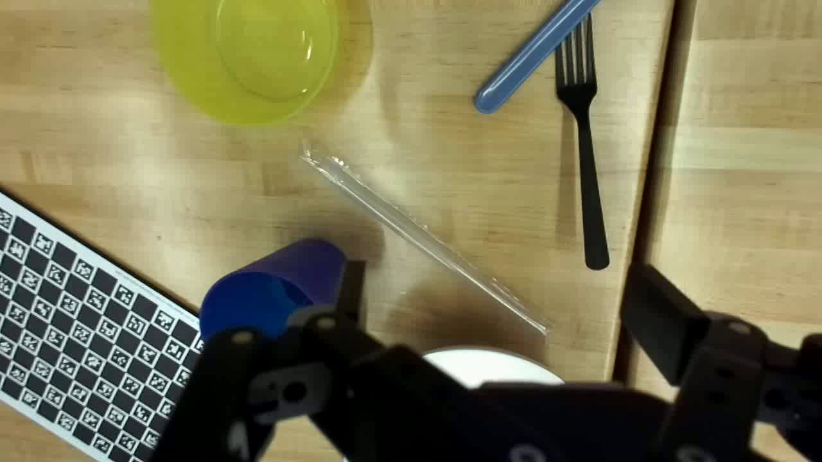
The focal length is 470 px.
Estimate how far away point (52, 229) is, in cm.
39.6
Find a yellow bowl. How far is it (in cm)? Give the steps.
Position in the image: (246, 49)
Endpoints: (162, 62), (333, 62)
Apparent size = 333 - 162 = 171 px
Actual size ~ 10.8 cm
Depth = focal length * actual size / apparent size = 470 * 10.8 / 171 = 29.7 cm
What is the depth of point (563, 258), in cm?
34.0
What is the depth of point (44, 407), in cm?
45.0
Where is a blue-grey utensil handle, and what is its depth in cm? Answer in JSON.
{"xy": [541, 45], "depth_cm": 29.7}
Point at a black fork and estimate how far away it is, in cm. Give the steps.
Position in the image: (575, 52)
Endpoints: (572, 32), (589, 267)
Apparent size = sqrt((589 - 572)**2 + (267 - 32)**2) = 236 px
Actual size ~ 15.0 cm
Depth = focal length * actual size / apparent size = 470 * 15.0 / 236 = 29.9 cm
